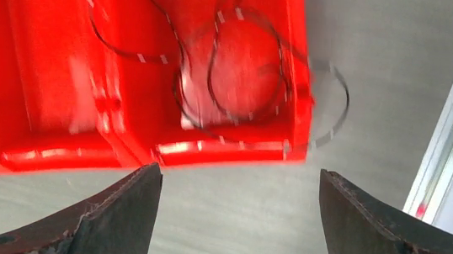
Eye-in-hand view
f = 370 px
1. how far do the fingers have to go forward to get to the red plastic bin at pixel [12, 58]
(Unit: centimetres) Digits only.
15.1
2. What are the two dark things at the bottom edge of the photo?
Gripper fingers
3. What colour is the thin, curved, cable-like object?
Black and white
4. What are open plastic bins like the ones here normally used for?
Storing or sorting small items
